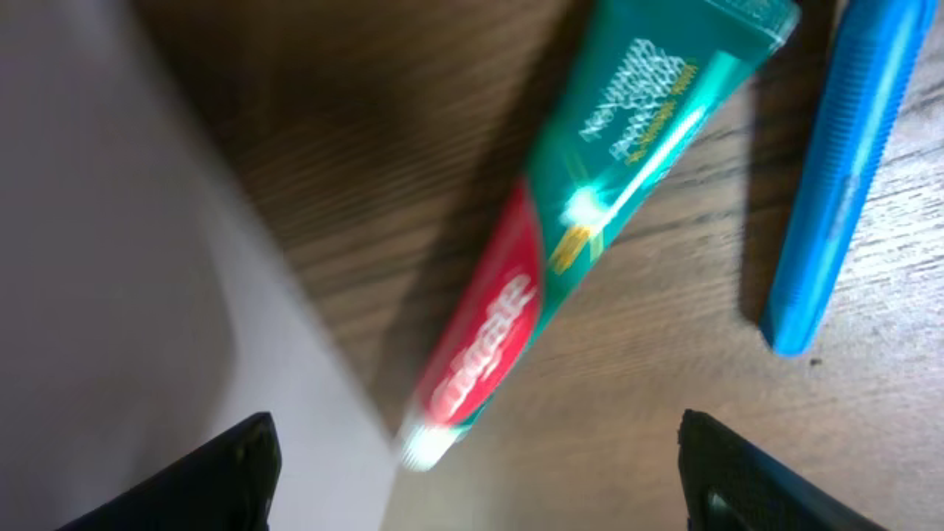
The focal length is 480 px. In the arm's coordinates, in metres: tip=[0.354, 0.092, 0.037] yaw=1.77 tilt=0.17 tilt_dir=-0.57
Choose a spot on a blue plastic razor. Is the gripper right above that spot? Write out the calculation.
Blue plastic razor: at (882, 27)
Spot straight below the gripper: (482, 334)
Error right in the picture: about 0.067 m
Error up in the picture: about 0.071 m
Picture right, in the arm's axes = (cos(yaw), sin(yaw)) = (cos(1.77), sin(1.77)) = (-0.198, 0.980)
Picture up, in the arm's axes = (-sin(yaw), cos(yaw)) = (-0.980, -0.198)
Move = error right * picture right + error up * picture up = 0.067 * (-0.198, 0.980) + 0.071 * (-0.980, -0.198) = (-0.083, 0.052) m
New position = tip + move = (0.354, 0.092) + (-0.083, 0.052) = (0.271, 0.144) m
Distance to move = sqrt((-0.083)^2 + 0.052^2) = 0.098 m
Lined up (within 0.02 m)? 0.098 >= 0.02, so no
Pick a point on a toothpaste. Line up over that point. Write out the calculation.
Toothpaste: at (673, 50)
Spot straight below the gripper: (482, 334)
Error right in the picture: about 0.035 m
Error up in the picture: about 0.066 m
Picture right, in the arm's axes = (cos(yaw), sin(yaw)) = (cos(1.77), sin(1.77)) = (-0.198, 0.980)
Picture up, in the arm's axes = (-sin(yaw), cos(yaw)) = (-0.980, -0.198)
Move = error right * picture right + error up * picture up = 0.035 * (-0.198, 0.980) + 0.066 * (-0.980, -0.198) = (-0.072, 0.021) m
New position = tip + move = (0.354, 0.092) + (-0.072, 0.021) = (0.282, 0.113) m
Distance to move = sqrt((-0.072)^2 + 0.021^2) = 0.075 m
Lined up already (within 0.02 m)? 0.075 >= 0.02, so no
